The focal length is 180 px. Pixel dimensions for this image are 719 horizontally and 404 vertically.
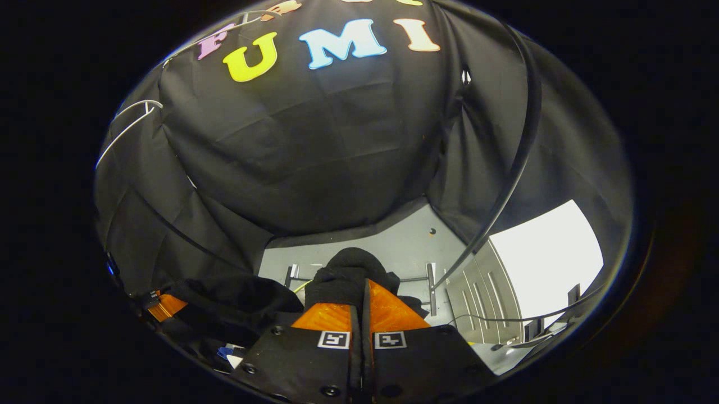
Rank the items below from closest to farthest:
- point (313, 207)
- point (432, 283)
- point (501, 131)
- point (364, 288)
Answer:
point (364, 288), point (501, 131), point (432, 283), point (313, 207)

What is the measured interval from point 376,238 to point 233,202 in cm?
86.8

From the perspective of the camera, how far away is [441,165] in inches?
38.39

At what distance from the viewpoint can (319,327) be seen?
0.07m

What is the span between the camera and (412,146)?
82.7 cm

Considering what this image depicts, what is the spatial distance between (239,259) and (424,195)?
1.30m

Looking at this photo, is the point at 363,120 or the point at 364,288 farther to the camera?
the point at 363,120

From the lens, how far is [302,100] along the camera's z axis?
0.60 metres

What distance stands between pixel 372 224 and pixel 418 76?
0.98 metres

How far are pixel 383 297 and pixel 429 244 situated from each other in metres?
0.94

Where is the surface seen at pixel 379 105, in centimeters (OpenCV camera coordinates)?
(7.9, -49.2, 66.4)

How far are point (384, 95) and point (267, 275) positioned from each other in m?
1.28

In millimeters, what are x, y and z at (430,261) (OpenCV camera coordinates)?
(369, 339, 869)

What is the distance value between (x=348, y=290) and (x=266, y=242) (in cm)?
120.8

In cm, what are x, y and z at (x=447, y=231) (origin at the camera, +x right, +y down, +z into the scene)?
(51.4, 17.5, 98.0)

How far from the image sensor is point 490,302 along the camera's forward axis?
1.024 feet

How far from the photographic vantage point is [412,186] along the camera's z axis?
1052 millimetres

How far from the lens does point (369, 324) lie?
0.08 m

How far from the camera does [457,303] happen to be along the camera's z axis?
53.8 centimetres

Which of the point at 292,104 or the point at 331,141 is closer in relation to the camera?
the point at 292,104

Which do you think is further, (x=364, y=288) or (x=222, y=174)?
(x=222, y=174)

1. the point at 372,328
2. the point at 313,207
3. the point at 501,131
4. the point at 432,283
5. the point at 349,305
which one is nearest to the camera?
the point at 372,328

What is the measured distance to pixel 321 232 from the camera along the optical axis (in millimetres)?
1118
